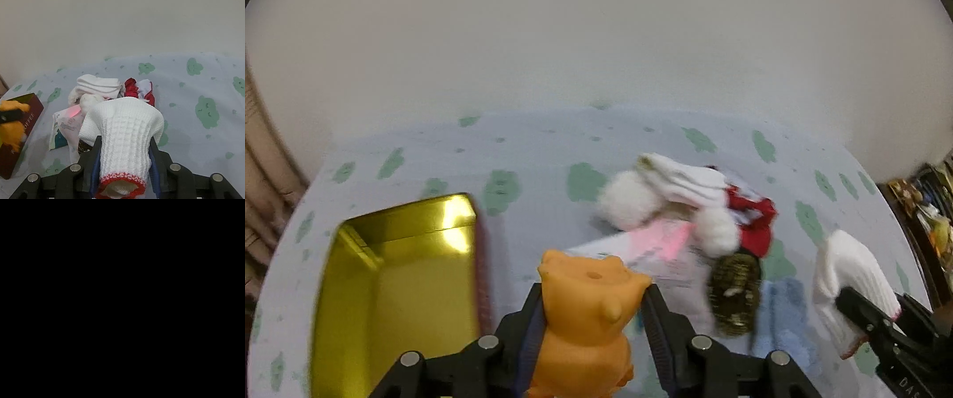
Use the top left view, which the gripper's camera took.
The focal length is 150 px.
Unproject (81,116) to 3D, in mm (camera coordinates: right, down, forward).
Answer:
(-63, 27, 218)

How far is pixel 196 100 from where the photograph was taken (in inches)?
8.76

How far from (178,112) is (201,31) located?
228 millimetres

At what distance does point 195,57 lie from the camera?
31.3 cm

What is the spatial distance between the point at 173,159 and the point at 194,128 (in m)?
0.058

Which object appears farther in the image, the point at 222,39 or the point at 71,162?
the point at 222,39

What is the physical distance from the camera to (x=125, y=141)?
3.71 inches

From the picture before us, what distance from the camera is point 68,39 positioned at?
1.304 ft

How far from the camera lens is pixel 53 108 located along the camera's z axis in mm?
307

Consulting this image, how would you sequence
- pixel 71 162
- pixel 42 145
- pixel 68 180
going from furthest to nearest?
pixel 42 145
pixel 71 162
pixel 68 180

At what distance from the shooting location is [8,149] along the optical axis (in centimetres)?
19.5

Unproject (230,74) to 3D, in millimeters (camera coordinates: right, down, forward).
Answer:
(232, -56, 247)

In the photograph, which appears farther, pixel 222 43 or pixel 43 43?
pixel 43 43

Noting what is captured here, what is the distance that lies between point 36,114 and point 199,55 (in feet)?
1.367

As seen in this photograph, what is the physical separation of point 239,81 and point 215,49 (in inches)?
4.68

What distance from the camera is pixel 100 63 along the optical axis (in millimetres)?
407

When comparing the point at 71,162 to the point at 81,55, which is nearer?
the point at 71,162

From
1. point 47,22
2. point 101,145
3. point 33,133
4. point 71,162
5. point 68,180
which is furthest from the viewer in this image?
point 47,22

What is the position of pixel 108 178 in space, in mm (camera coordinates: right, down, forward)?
(-8, 45, 74)

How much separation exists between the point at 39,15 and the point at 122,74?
334 millimetres

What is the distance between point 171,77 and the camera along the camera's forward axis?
0.936ft

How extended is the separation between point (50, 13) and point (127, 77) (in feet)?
1.014

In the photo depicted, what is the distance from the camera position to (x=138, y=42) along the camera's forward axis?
0.359 metres
